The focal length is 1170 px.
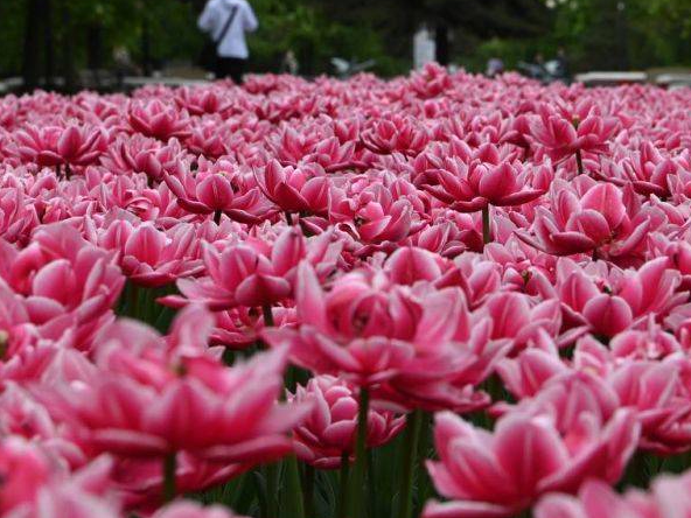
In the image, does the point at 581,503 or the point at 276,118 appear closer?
the point at 581,503

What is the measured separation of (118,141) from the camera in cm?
449

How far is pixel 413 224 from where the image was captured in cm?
299

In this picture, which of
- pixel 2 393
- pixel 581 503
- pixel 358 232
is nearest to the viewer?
pixel 581 503

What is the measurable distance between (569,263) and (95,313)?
2.86 feet

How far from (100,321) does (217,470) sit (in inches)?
19.6

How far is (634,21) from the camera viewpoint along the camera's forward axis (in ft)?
221

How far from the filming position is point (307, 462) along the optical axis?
223 centimetres

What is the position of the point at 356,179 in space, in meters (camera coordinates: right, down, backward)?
(0.03, -0.24, -3.50)

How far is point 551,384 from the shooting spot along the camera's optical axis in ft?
4.89

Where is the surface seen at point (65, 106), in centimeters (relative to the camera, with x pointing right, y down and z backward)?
(-182, -99, -774)

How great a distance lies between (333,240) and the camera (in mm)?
2390

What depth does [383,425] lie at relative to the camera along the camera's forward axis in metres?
2.17

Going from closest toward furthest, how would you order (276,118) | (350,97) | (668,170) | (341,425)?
1. (341,425)
2. (668,170)
3. (276,118)
4. (350,97)

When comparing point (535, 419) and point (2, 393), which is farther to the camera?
point (2, 393)

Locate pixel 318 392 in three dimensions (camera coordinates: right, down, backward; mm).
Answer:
(-50, 245, -2162)

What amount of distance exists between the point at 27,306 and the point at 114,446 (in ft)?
2.16

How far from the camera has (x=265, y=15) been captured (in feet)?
200

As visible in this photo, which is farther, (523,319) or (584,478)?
(523,319)

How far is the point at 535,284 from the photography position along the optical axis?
2.34m

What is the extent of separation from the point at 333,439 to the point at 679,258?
84 cm

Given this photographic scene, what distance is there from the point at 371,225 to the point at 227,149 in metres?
2.52

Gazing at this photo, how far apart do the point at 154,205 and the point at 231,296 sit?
1.28 m
